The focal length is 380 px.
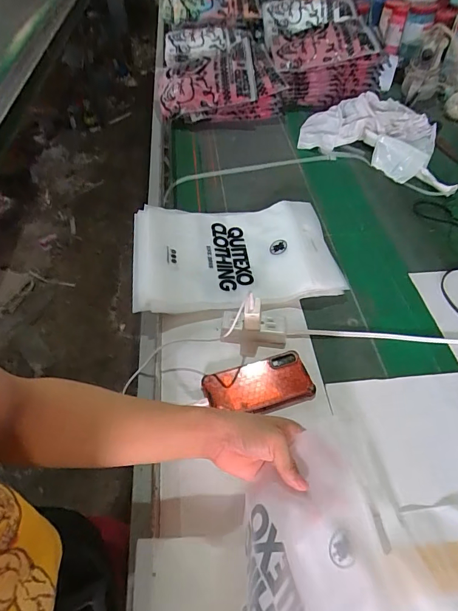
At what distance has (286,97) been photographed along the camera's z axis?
1194mm

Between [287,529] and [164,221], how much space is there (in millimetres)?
611

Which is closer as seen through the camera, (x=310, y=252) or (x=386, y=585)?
(x=386, y=585)

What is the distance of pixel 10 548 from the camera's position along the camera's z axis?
29.6 centimetres

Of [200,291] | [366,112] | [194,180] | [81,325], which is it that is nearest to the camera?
[200,291]

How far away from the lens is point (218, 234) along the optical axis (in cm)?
80.8

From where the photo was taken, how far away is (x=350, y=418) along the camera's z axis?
558mm

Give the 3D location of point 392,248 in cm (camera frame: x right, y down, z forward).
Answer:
(34.2, -12.0, 78.9)

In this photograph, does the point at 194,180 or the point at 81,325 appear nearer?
the point at 194,180

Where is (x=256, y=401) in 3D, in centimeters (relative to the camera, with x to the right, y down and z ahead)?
(4.2, 14.6, 56.9)

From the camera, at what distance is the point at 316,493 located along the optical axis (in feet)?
1.344

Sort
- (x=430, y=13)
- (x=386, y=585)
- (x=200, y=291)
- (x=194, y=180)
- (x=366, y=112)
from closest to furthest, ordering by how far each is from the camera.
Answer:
(x=386, y=585) → (x=200, y=291) → (x=194, y=180) → (x=366, y=112) → (x=430, y=13)

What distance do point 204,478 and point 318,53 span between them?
1259 millimetres

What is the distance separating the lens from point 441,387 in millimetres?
588

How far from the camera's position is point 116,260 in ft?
6.091

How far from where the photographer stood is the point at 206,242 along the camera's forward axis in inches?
31.04

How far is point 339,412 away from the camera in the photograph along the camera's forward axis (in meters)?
0.566

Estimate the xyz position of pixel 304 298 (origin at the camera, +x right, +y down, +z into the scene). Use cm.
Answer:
(13.8, -1.3, 69.3)

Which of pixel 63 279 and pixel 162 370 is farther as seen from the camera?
pixel 63 279

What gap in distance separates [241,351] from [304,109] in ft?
3.188

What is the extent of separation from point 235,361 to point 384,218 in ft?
1.665

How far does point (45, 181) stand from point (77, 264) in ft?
2.576

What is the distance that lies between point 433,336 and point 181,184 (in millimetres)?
676
